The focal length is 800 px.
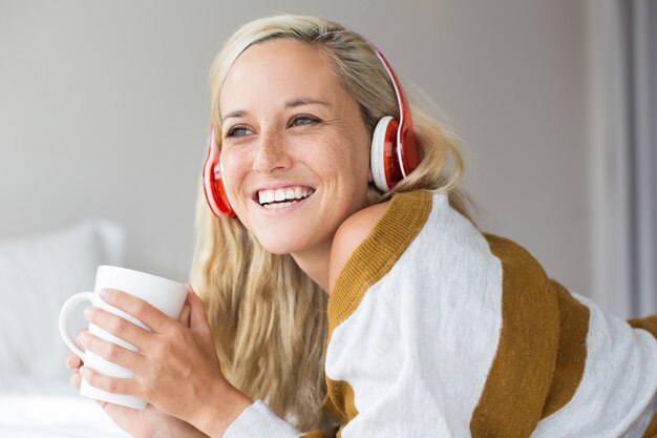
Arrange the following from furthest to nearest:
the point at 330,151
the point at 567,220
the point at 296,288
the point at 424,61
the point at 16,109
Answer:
1. the point at 567,220
2. the point at 424,61
3. the point at 16,109
4. the point at 296,288
5. the point at 330,151

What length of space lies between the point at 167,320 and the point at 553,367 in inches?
18.3

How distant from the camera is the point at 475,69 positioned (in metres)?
2.90

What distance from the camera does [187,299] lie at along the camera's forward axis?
108 cm

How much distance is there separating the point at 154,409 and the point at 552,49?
2646 millimetres

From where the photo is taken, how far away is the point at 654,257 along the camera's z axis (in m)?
3.30

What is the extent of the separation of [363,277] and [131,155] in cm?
129

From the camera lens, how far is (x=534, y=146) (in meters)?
3.13

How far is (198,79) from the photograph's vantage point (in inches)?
82.4

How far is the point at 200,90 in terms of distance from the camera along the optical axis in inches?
82.5

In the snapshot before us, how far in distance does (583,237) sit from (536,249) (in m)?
0.35

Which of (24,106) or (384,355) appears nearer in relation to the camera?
(384,355)

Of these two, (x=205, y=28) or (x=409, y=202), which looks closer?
(x=409, y=202)

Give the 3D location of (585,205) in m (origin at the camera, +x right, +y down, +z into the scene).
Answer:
(1.10, -0.06, 3.41)

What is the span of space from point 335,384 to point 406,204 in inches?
8.9

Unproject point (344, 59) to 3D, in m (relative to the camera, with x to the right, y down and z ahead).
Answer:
(0.02, -0.23, 1.16)

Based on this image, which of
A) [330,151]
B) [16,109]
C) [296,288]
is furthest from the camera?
[16,109]

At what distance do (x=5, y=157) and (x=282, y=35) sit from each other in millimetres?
985

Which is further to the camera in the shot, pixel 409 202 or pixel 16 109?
pixel 16 109

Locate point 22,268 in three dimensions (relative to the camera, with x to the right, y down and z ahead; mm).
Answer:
(-645, 104, 1687)

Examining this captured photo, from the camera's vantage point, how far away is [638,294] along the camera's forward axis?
11.1 ft

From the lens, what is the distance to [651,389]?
3.32ft

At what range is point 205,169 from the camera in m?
1.21
